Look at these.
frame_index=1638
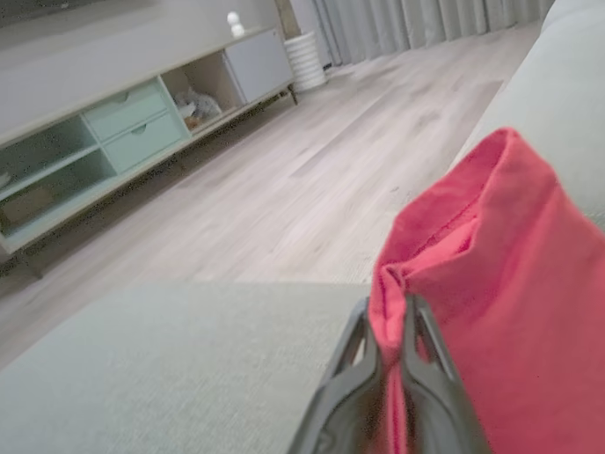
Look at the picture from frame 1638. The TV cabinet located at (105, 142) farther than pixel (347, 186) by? 0.5 m
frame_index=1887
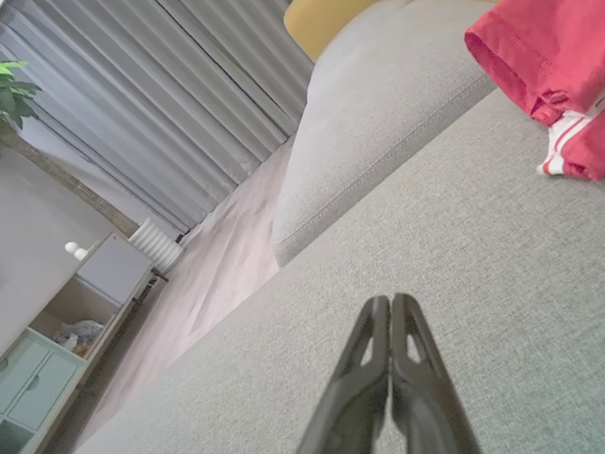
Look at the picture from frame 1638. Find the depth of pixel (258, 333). 0.4 m
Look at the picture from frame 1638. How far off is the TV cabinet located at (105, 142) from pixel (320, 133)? 1.0 m
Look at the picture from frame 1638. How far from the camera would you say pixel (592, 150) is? 0.5 m
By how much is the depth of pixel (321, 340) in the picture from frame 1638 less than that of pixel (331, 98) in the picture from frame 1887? 0.7 m
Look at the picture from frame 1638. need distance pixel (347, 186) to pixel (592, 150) 1.1 m
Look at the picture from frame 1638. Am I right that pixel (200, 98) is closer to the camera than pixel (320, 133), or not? no
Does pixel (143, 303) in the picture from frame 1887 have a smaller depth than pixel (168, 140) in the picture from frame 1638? no
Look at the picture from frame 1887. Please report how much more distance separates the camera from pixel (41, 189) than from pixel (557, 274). 3.2 m
